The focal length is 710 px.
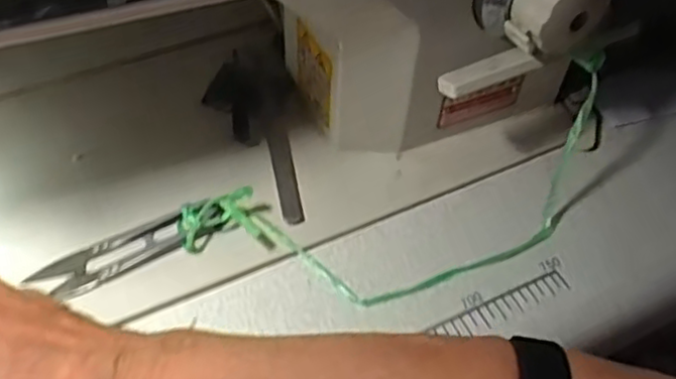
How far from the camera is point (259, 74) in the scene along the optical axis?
42.8 cm

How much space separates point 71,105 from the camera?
0.42 meters

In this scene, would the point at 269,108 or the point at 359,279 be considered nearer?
the point at 359,279

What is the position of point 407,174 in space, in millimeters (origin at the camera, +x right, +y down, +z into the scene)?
(39, -8, 402)

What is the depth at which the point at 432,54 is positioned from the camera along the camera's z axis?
0.35m

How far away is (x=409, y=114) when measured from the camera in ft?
1.25

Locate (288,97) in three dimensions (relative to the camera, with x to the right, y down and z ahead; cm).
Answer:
(-3.0, -5.5, 42.5)

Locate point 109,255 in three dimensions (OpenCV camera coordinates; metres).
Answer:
(-0.115, 0.033, 0.357)

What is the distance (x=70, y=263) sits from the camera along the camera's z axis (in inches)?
13.89

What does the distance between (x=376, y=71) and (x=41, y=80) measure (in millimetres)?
217

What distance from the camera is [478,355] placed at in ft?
0.94

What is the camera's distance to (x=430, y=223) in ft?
1.25

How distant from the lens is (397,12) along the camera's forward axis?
0.32 m

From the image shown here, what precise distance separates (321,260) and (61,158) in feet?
0.52

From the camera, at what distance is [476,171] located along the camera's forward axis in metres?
0.40

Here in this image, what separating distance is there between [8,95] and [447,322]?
29.0cm

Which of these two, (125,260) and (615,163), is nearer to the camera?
(125,260)

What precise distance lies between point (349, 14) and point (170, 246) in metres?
0.14

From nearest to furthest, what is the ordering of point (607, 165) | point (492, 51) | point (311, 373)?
point (311, 373), point (492, 51), point (607, 165)

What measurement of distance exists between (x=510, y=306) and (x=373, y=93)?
0.13m

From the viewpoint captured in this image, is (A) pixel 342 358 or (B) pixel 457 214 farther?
(B) pixel 457 214

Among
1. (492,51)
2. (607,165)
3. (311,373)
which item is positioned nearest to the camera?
(311,373)
